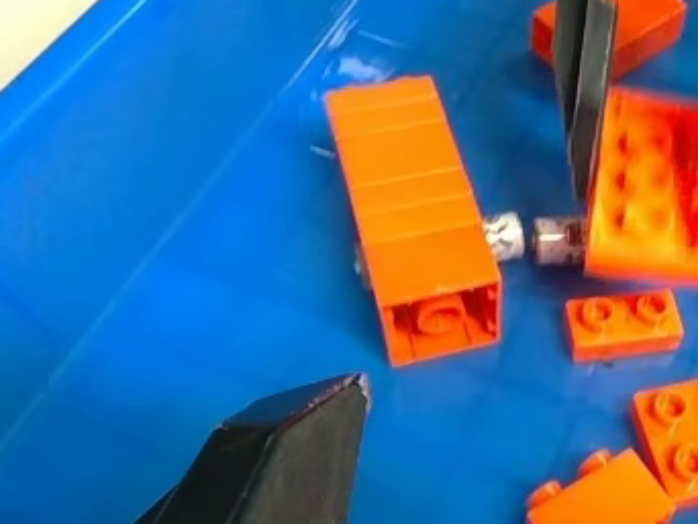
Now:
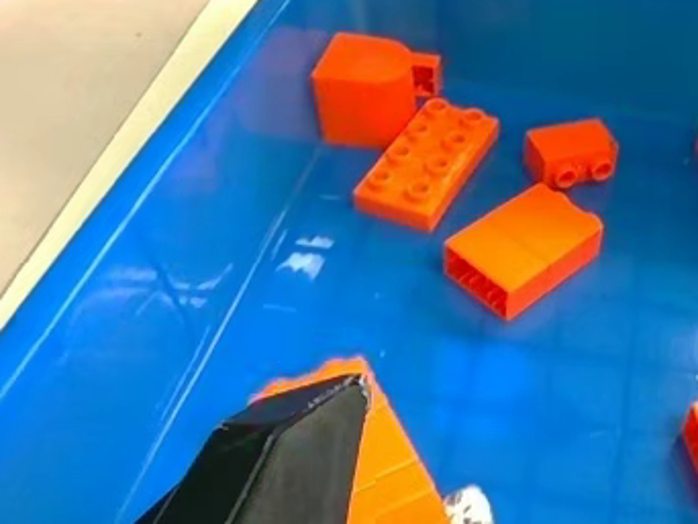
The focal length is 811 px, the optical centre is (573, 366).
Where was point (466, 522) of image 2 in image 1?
[499, 241]
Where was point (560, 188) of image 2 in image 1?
out of view
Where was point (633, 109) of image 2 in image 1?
out of view
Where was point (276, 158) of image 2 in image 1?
out of view
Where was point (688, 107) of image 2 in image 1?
out of view
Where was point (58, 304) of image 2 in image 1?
out of view
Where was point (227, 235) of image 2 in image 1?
out of view
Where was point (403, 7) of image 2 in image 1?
out of view
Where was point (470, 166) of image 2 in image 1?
out of view
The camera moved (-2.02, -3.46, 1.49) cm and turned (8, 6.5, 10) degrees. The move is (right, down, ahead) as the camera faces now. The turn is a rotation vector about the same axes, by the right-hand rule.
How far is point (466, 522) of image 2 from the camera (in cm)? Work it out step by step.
Match in image 1: (499, 241)
Lens distortion: small
Corrected for the turn = (499, 241) rotated by (-8, -6.5, -10) degrees = (395, 376)
Disparity in y = 376 - 522 = -146 px
Pixels from centre = 376 - 366 = 10 px
Depth = (focal length * move down - pixels from centre * move ahead) / disparity = (811 * (-3.46) - 10 * 1.49) / (-146) = (-2806.06 - 14.9) / (-146) = -2820.96 / (-146) = 19.3 cm
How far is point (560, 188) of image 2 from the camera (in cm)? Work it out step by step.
Match in image 1: out of view, so can't triangulate
Estimated depth: about 28.2 cm
